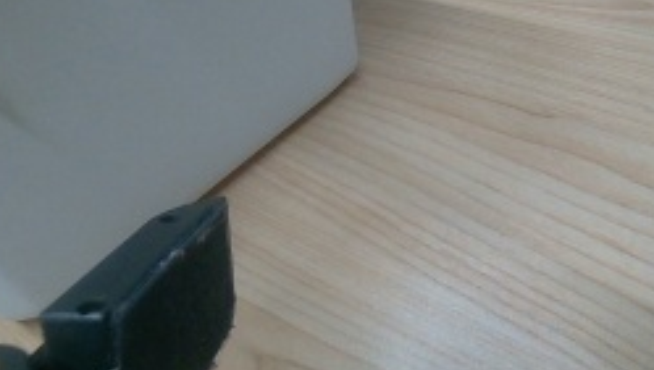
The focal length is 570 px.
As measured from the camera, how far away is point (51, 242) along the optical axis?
15.7 cm

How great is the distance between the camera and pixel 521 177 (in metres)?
0.179

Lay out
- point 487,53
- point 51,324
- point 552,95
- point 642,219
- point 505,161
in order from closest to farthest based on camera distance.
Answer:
point 51,324 < point 642,219 < point 505,161 < point 552,95 < point 487,53

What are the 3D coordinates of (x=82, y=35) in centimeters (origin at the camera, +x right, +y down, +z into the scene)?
(-5.7, -3.5, 14.4)

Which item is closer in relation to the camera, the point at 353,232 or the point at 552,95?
the point at 353,232

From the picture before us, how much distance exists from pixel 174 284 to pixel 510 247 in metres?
0.109

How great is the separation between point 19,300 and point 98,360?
0.105 meters

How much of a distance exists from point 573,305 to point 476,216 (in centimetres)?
4.1

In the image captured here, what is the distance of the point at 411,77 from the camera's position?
23.4 cm

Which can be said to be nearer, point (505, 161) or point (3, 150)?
point (3, 150)

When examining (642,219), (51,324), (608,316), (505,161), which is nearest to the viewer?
(51,324)

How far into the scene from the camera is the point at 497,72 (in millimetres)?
225

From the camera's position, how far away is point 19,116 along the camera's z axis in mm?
139

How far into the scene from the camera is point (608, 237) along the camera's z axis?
15.5 cm

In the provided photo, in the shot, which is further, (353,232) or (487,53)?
(487,53)

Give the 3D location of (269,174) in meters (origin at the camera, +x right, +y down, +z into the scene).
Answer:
(-0.019, -0.004, 0.206)

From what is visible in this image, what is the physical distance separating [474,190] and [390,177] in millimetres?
29

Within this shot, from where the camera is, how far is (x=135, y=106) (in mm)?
162

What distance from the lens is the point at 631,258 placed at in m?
0.148

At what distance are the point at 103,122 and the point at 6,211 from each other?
31 mm

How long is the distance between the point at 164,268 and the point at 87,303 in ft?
0.034

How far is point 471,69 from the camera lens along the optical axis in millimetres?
230

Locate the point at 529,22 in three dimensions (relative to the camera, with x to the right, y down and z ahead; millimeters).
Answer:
(91, -73, 250)
